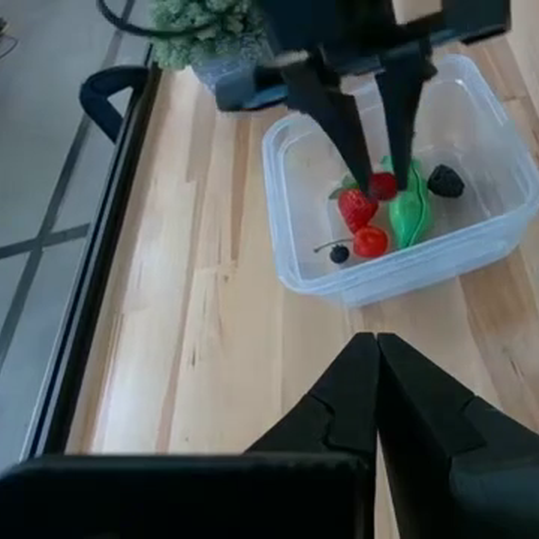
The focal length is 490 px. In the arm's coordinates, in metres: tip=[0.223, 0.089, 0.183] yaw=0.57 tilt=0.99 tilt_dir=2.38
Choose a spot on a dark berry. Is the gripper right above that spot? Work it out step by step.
Dark berry: pixel (446, 181)
Spot straight below the gripper: (481, 500)
Gap right in the picture ≈ 0.011 m (measured in the arm's xy plane; from this camera angle, the point appears left of the landing spot)
Gap up in the picture ≈ 0.213 m
Picture right, in the arm's axes = (cos(yaw), sin(yaw)) = (cos(0.57), sin(0.57)) = (0.842, 0.540)
Picture up, in the arm's axes = (-sin(yaw), cos(yaw)) = (-0.540, 0.842)
Move = gap right × picture right + gap up × picture up = 0.011 × (0.842, 0.540) + 0.213 × (-0.540, 0.842) = (-0.106, 0.185) m
Goal = tip + move = (0.223, 0.089) + (-0.106, 0.185) = (0.117, 0.274) m
Distance to move = √((-0.106)² + 0.185²) = 0.213 m
Lined up (within 0.02 m)? 0.213 ≥ 0.02, so no
